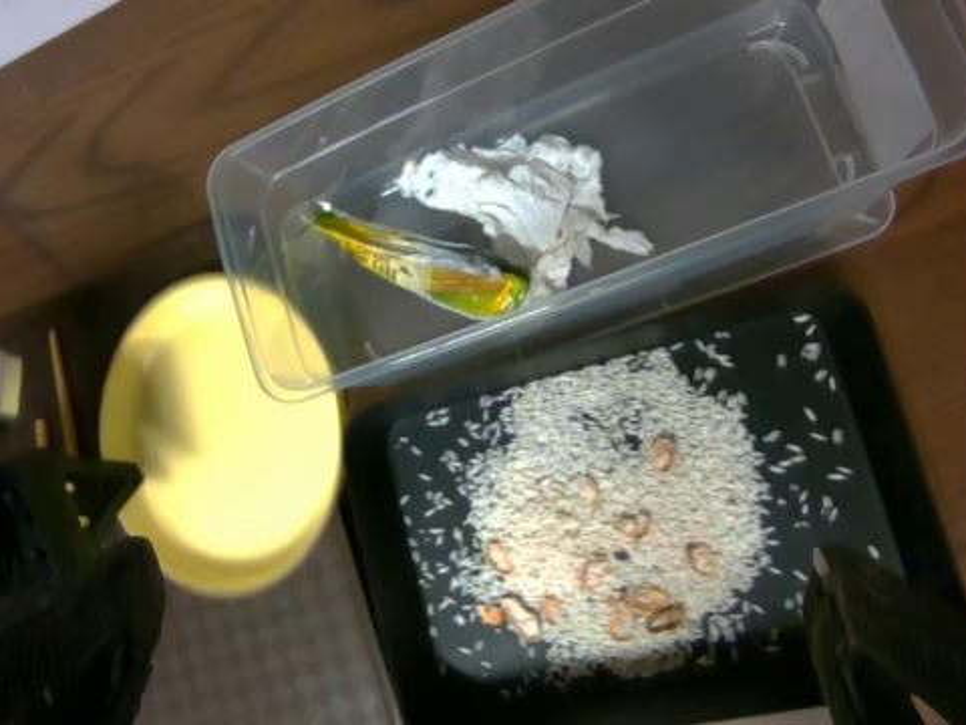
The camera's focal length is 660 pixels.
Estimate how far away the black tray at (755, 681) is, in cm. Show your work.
Real size ≈ 29.5 cm
Edge pixels: (375, 621), (914, 457)
Apparent size = sqrt((914 - 375)^2 + (621 - 457)^2) = 563 px
Depth = focal length * real size / apparent size = 660 * 29.5 / 563 = 34.6 cm
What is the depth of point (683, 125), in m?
0.36
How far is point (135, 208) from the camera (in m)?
0.45
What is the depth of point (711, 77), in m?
0.36
